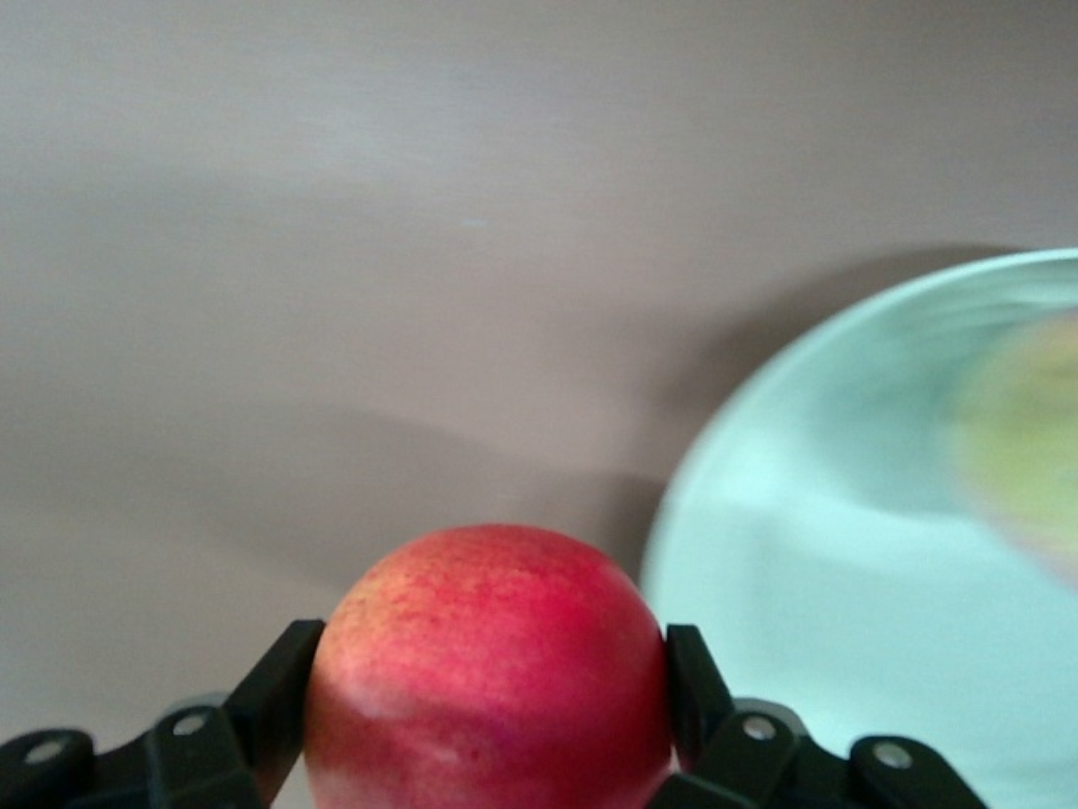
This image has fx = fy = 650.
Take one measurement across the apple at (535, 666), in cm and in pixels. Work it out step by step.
Actual size ≈ 7.0 cm
Endpoints: (314, 666), (664, 666)
Size in the image = 664 − 314 = 350 px
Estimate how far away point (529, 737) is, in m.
0.11
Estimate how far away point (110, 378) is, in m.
0.26
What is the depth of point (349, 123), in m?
0.22
